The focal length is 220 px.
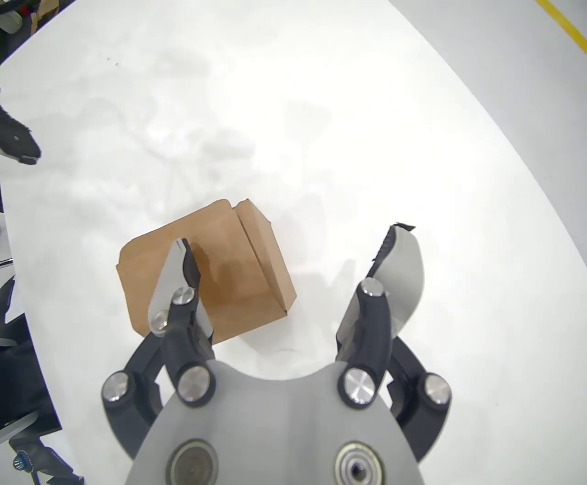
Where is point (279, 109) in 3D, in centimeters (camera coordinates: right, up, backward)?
(-0.3, 14.3, -25.0)

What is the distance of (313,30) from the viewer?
0.847 feet

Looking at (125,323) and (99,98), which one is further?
(99,98)

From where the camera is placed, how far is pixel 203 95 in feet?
0.878

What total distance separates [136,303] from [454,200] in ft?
0.908

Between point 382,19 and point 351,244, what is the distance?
27.7 centimetres

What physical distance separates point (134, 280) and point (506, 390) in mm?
319

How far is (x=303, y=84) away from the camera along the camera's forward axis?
0.250 metres

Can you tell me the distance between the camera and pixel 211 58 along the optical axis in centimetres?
27.4

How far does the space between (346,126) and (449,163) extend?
11.2 cm

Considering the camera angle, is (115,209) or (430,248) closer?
(430,248)

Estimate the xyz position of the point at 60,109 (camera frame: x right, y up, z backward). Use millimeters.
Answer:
(-317, 181, -299)

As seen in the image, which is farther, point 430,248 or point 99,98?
point 99,98

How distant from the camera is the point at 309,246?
22.5 centimetres

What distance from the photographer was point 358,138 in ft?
0.762

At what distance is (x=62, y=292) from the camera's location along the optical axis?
10.35 inches

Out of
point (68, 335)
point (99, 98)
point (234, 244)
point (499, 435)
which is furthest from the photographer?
point (99, 98)

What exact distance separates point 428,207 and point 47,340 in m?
0.465

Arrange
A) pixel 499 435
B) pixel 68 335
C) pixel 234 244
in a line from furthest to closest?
pixel 68 335 > pixel 499 435 > pixel 234 244

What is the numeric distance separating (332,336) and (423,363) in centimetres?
8.7

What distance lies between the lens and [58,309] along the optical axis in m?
0.261

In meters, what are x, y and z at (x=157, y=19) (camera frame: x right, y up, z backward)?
(-0.176, 0.308, -0.296)

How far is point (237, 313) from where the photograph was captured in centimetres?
14.7
